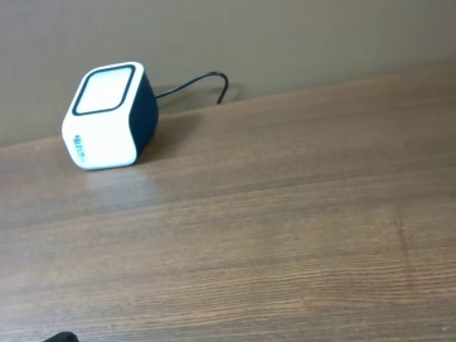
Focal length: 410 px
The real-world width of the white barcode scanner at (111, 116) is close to 4.4 in.
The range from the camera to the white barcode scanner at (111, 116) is 18.4 in.
